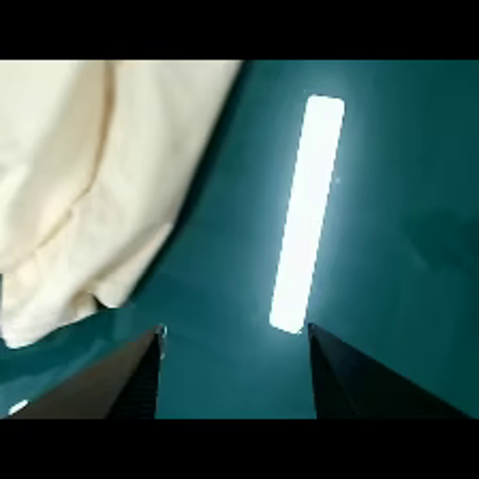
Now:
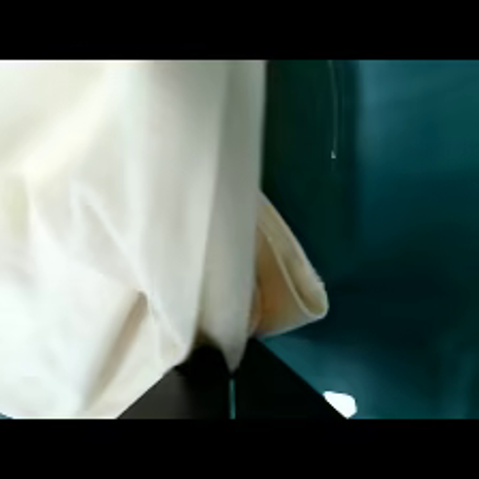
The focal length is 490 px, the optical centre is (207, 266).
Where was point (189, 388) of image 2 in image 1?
on the gripper
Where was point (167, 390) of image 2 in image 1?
on the gripper
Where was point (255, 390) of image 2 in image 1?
on the gripper
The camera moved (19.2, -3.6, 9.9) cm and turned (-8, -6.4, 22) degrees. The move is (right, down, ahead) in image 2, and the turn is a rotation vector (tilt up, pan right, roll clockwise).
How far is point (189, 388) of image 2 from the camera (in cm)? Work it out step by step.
Match in image 1: it moves with the camera, so can't triangulate
Depth by eye ≈ 11.8 cm
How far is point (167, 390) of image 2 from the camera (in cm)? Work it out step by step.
Match in image 1: it moves with the camera, so can't triangulate
Depth by eye ≈ 11.6 cm
